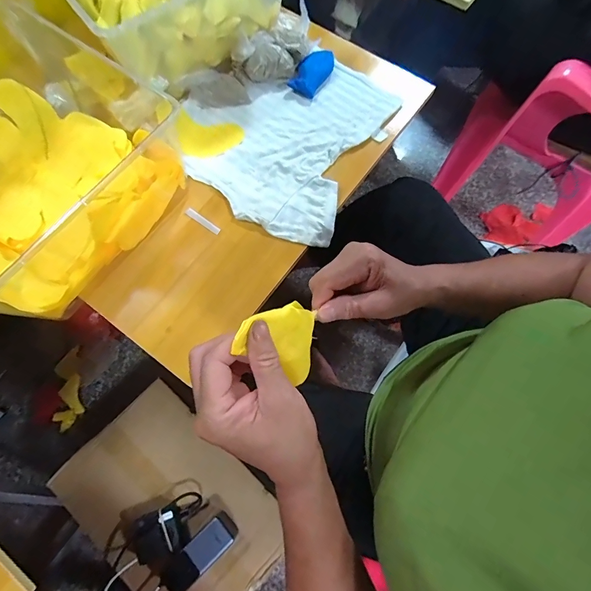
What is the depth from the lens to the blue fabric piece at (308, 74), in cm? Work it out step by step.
Edge pixels: (329, 50), (298, 94)
Actual span across the view ≈ 8.7 cm
Apparent span = √((329 − 298)² + (94 − 50)²) = 54 px
Focal length ≈ 350 px
Depth = focal length × actual span / apparent span = 350 × 8.7 / 54 = 56.4 cm
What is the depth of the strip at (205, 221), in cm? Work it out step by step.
Edge pixels: (186, 209), (219, 232)
Actual span across the view ≈ 5.8 cm
Apparent span = √((219 − 186)² + (232 − 209)²) = 40 px
Depth = focal length × actual span / apparent span = 350 × 5.8 / 40 = 50.8 cm
